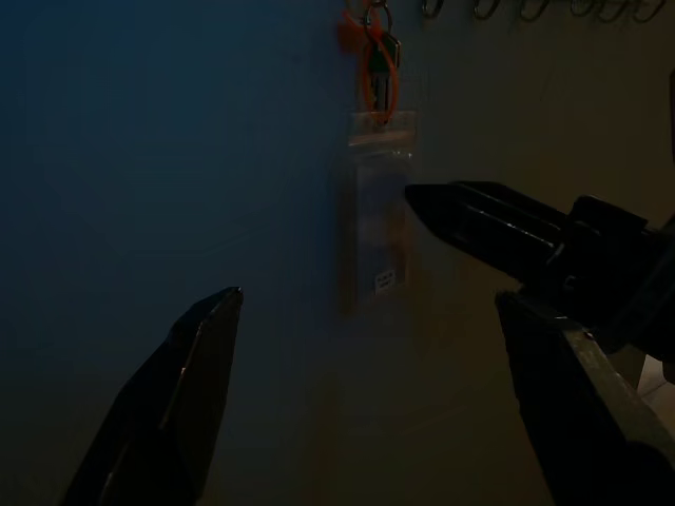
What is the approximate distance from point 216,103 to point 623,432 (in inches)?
8.70

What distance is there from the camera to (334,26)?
23.8 cm

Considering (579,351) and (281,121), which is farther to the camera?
(281,121)

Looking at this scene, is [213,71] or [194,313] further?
[213,71]

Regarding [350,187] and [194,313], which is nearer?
[194,313]

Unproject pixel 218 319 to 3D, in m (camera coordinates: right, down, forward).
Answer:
(-0.027, 0.014, 0.094)

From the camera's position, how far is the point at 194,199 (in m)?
0.233

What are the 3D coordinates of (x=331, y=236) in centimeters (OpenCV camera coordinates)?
(-0.5, -1.2, 27.5)

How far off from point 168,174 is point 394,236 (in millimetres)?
151

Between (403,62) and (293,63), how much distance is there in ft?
0.241

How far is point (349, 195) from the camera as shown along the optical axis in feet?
0.894

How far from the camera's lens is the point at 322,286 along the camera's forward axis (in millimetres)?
282

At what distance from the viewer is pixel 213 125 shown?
0.226 metres

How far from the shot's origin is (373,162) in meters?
0.274

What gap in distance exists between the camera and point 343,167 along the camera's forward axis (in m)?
0.266

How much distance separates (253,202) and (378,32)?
0.122m

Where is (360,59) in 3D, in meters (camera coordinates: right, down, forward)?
(0.012, -0.116, 0.251)

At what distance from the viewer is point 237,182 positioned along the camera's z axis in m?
0.240

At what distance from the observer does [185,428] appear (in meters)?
0.071

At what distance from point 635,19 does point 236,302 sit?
0.443 metres

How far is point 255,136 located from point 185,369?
18.6 cm
